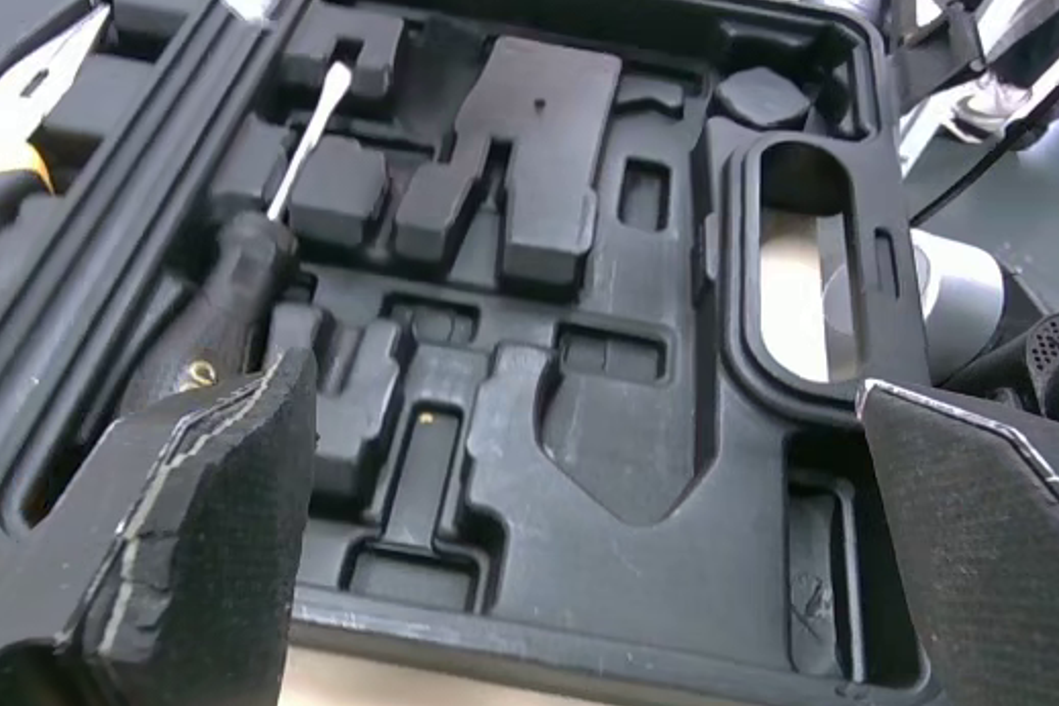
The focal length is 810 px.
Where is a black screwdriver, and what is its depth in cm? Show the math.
Pixel: (209, 343)
Endpoints: (221, 233), (289, 275)
Size in the image = sqrt((289 - 221)^2 + (275 - 233)^2) = 80 px
Actual size ≈ 1.8 cm
Distance = focal length * actual size / size in the image = 810 * 1.8 / 80 = 18.2 cm
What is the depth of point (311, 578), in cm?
16.2
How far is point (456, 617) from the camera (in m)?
0.142
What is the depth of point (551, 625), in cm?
14.8
